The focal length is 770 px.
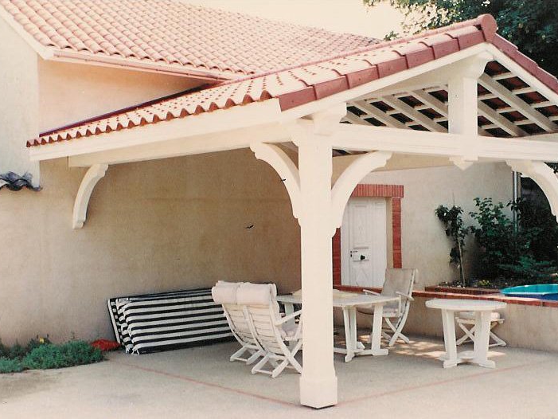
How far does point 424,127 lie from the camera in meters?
10.9

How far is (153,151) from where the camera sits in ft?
28.5

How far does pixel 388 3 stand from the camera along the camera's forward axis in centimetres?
1669

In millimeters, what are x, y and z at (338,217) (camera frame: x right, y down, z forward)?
(542, 69, 6952)

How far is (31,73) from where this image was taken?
1044 centimetres

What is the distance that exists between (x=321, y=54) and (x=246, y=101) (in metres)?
7.92

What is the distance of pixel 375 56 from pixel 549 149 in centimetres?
320

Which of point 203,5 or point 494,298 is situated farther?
point 203,5

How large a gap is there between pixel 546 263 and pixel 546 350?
16.6ft

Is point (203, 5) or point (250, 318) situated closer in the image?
point (250, 318)

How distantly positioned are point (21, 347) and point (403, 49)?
236 inches

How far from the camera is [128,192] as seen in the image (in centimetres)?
1074

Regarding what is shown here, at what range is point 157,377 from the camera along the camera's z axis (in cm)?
833

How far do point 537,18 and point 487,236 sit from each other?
13.8 ft

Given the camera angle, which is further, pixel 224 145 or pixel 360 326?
pixel 360 326

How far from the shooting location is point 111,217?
34.8 ft

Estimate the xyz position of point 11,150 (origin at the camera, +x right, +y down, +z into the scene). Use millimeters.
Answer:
(-3673, -815, 10648)

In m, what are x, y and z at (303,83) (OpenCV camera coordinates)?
(0.21, -1.08, 6.57)

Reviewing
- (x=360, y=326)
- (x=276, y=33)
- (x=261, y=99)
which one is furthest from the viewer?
(x=276, y=33)

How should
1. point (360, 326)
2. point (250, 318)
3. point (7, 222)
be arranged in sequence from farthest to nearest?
point (360, 326)
point (7, 222)
point (250, 318)

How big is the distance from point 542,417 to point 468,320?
3.07m

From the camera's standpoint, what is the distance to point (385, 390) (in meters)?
7.43

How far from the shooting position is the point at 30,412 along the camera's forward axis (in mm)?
6941
